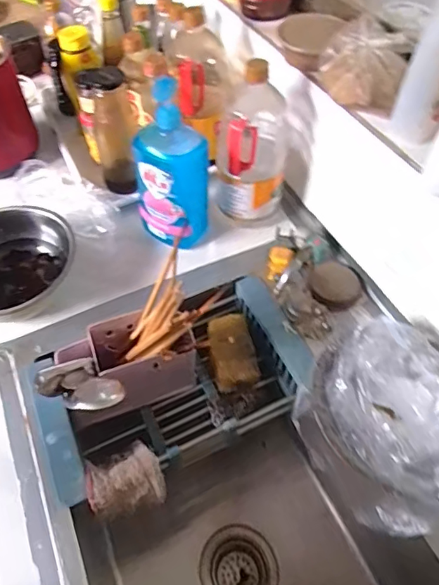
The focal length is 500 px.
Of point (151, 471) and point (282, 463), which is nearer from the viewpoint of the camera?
point (151, 471)

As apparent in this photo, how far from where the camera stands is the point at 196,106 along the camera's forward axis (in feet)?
2.765

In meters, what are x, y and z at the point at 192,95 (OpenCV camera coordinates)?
(-0.047, -0.345, 0.826)

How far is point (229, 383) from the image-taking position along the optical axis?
0.764m

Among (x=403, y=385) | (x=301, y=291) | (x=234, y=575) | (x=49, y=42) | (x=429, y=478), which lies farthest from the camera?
(x=49, y=42)

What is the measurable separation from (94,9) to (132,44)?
0.248 m

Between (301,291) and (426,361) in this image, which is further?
(301,291)

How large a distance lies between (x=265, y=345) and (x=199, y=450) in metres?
0.184

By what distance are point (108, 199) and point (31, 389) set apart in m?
0.341

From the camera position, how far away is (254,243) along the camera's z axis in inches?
33.84

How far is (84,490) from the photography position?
63.3cm

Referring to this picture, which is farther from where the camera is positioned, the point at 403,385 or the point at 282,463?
the point at 282,463

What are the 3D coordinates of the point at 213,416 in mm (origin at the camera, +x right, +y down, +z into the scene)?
(-10, 171, 751)

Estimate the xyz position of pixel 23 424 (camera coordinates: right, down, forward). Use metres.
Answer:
(-0.259, 0.170, 0.678)

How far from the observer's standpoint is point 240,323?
2.678ft

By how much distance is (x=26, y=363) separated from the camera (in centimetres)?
76.6

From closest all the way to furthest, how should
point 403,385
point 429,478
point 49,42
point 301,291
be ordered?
point 429,478 → point 403,385 → point 301,291 → point 49,42

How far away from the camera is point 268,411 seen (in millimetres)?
737

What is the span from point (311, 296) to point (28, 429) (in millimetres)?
432

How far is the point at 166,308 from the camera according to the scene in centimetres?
69.6

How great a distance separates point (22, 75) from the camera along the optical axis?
108.5 cm

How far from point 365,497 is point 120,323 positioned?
0.376 meters

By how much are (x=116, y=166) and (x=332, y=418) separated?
1.881 ft
